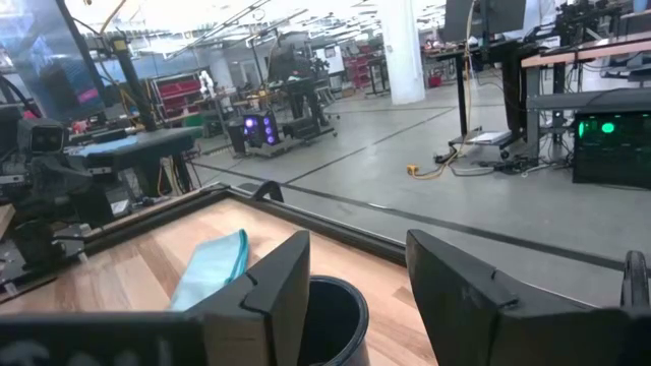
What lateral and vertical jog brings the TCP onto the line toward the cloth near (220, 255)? left by 175 millimetres, then down by 224 millimetres
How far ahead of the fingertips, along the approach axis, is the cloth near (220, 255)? 341 millimetres
